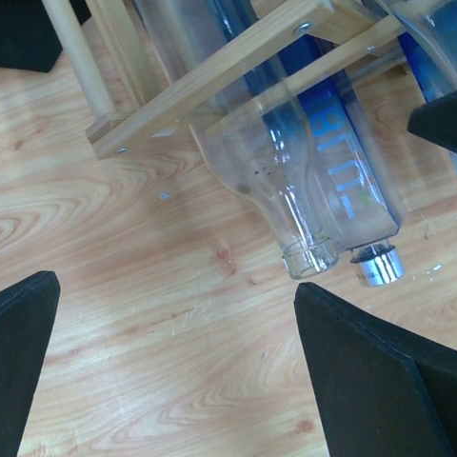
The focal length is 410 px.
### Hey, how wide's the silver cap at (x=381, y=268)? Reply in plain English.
The silver cap at (x=381, y=268): about 3.1 cm.

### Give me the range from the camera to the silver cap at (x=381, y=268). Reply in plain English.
The silver cap at (x=381, y=268) sits about 30.1 cm away.

